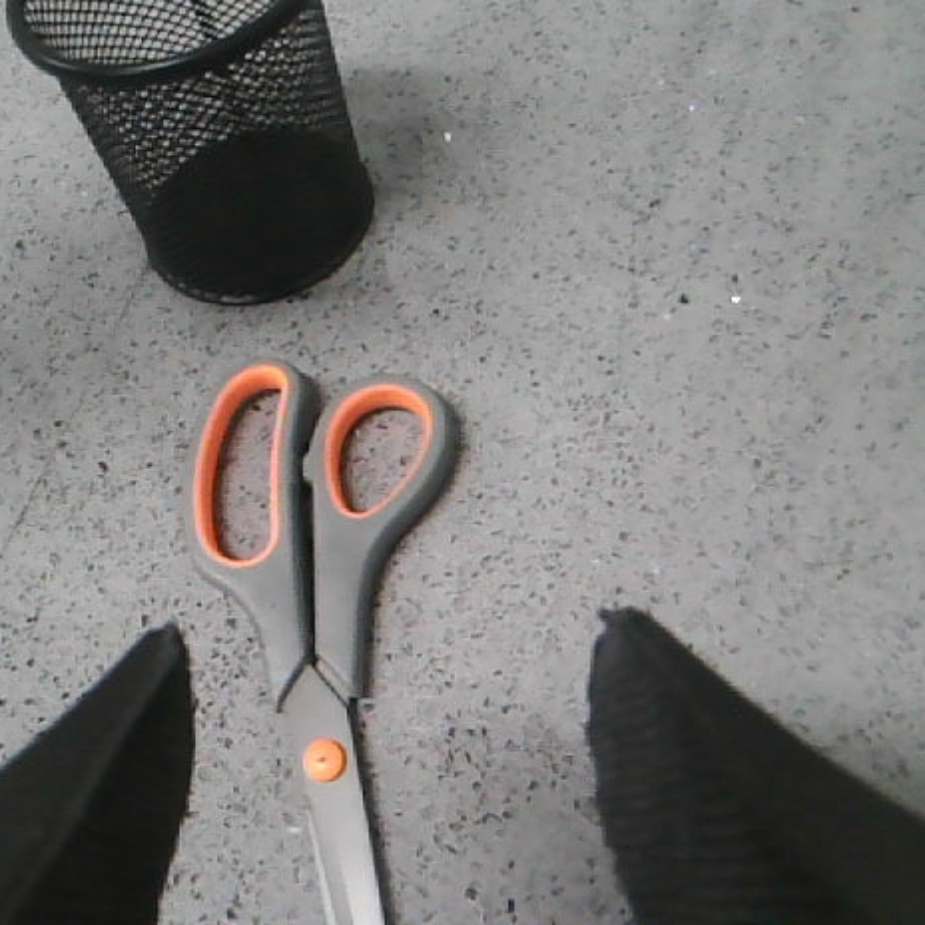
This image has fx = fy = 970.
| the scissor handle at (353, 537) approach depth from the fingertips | 5.3 inches |
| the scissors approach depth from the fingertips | 5.0 inches |
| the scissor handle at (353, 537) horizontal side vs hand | Left |
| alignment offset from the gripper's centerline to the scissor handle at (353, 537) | 0.4 inches to the left, 1.9 inches down |
